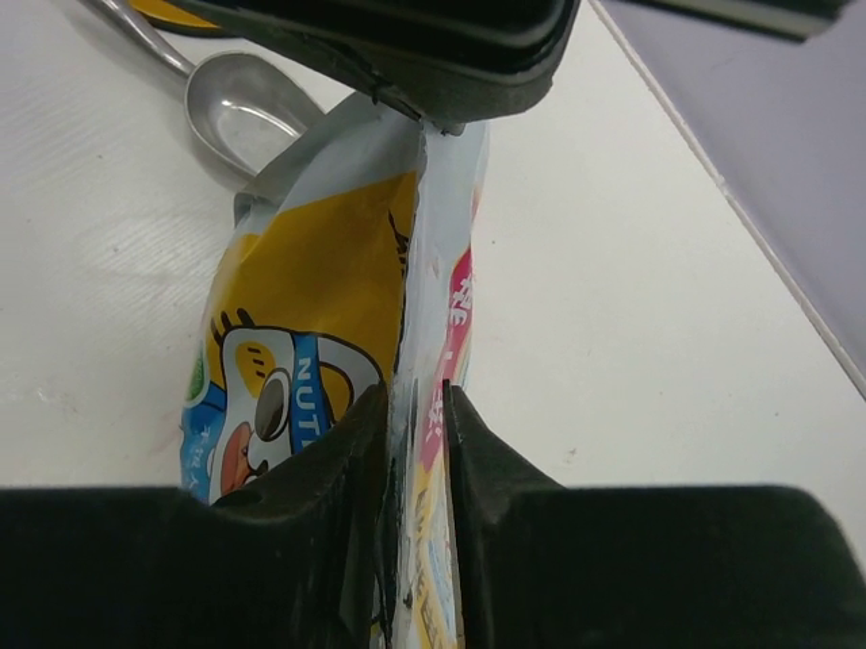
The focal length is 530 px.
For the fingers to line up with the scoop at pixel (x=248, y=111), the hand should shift 5.3 inches to the left.
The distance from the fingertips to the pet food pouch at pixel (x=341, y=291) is 1.8 inches.
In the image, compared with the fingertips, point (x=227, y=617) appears lower.
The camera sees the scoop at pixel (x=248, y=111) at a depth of 15.8 inches.
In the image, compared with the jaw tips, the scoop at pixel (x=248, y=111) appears higher.
